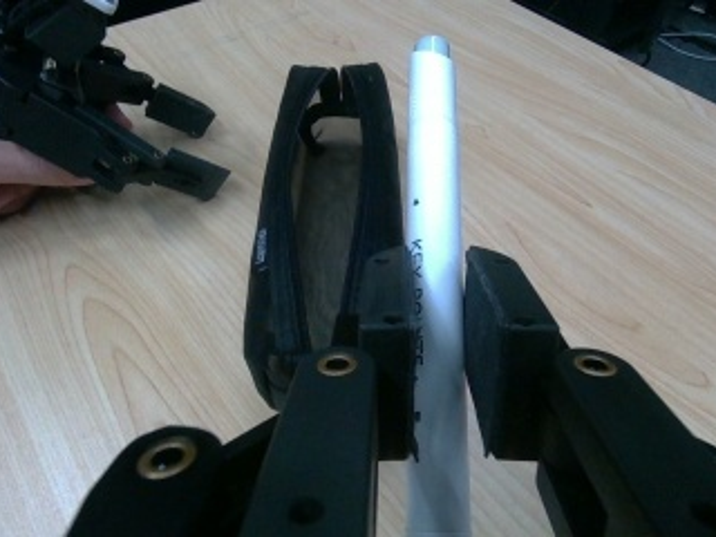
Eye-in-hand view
Is there a silver pen in view? Answer in JSON.
Answer: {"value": true}
